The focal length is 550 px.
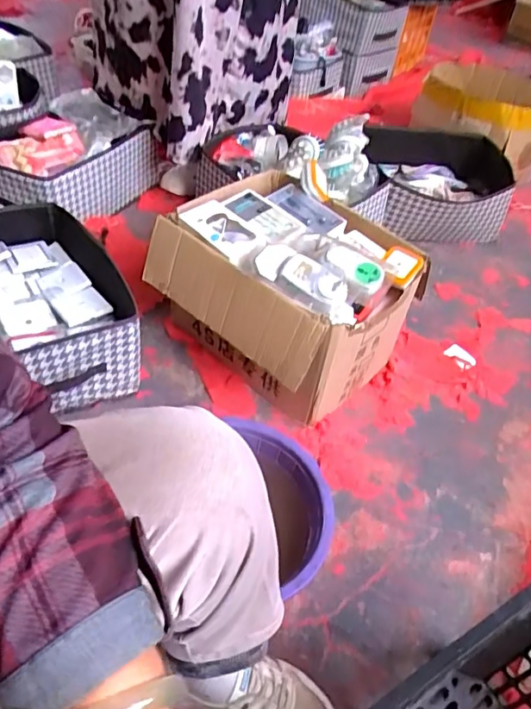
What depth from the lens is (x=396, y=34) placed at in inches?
76.16

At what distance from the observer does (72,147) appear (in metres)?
1.375

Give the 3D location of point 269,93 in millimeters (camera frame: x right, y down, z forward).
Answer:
(10, -682, 1428)

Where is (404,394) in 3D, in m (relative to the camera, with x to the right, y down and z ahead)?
(0.278, 0.080, 1.088)

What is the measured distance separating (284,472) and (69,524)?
57.2cm

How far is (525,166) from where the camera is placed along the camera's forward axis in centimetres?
165.1

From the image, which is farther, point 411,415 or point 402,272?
point 411,415

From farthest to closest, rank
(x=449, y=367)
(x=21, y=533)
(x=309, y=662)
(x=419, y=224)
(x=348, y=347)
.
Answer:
(x=419, y=224) → (x=449, y=367) → (x=348, y=347) → (x=309, y=662) → (x=21, y=533)

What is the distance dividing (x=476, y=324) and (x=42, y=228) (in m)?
0.984

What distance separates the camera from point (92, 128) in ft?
4.674

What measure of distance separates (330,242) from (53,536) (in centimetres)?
71.7

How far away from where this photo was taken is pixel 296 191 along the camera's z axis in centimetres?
100.9

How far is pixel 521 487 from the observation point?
3.155 ft

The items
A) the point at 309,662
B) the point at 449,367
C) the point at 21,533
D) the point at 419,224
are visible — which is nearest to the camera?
the point at 21,533

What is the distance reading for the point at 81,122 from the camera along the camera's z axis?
56.95 inches

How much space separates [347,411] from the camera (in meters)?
1.034

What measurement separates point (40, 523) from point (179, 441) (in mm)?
105

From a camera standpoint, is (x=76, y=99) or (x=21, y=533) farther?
(x=76, y=99)

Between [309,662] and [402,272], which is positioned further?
[402,272]

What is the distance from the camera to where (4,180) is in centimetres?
127.6

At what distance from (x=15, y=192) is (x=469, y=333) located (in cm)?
109.3

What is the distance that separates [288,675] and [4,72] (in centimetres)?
170.4

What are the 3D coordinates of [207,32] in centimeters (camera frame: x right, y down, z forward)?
(-14.2, -78.5, 133.0)
